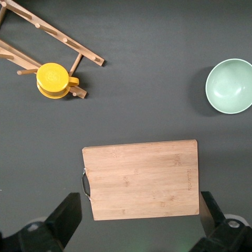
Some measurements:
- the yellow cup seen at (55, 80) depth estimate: 45.4 cm.
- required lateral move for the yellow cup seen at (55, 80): Left.
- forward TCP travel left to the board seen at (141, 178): 42.8 cm.
